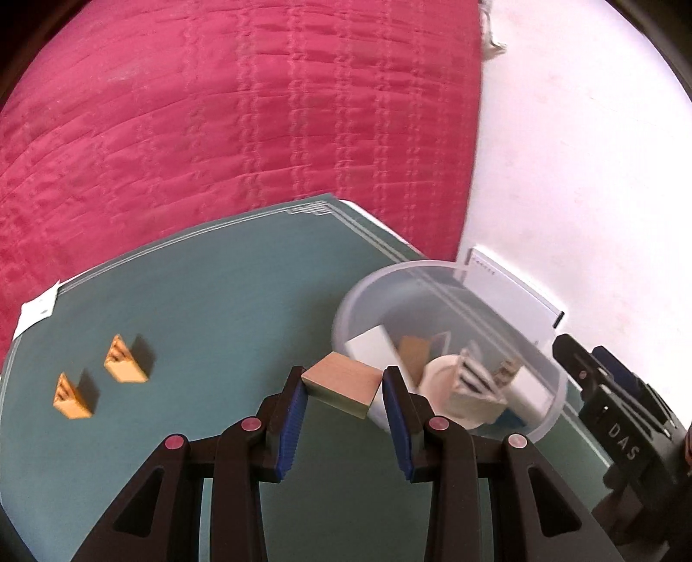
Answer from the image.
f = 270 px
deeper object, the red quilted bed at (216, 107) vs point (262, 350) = red quilted bed at (216, 107)
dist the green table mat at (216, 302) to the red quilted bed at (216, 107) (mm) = 366
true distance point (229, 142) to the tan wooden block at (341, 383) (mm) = 496
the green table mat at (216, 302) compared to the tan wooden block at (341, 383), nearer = tan wooden block
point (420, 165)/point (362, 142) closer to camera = point (362, 142)
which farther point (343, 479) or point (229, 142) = point (229, 142)
